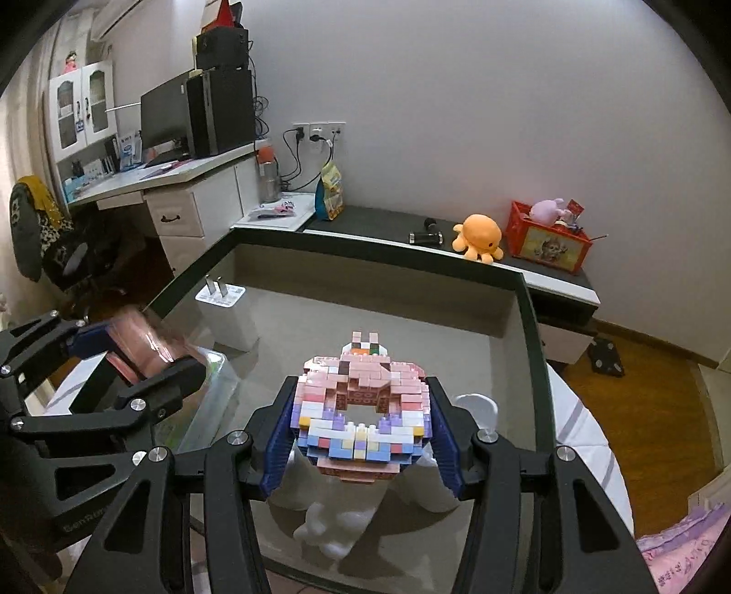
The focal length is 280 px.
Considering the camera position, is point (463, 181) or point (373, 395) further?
point (463, 181)

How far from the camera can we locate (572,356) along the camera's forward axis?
2.967ft

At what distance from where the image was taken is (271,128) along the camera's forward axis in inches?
40.94

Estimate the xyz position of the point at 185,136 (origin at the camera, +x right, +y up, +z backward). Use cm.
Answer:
(-83.9, 85.1, -96.6)

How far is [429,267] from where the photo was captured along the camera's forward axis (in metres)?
0.23

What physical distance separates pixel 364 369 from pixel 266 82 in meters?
1.37

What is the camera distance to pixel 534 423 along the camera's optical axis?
0.13m

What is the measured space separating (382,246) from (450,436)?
18.2 cm

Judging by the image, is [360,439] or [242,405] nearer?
[360,439]

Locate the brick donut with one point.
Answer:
(363,411)

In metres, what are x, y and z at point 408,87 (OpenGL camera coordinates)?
(0.186, 0.859, -0.802)

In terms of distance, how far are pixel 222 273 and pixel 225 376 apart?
123 mm

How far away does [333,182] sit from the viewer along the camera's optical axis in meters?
1.04

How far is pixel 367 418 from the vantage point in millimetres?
173

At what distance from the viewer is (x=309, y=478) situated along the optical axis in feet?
0.36

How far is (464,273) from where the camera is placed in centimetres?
22.2

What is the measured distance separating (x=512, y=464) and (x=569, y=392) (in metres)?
0.18

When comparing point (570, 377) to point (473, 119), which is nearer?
point (473, 119)
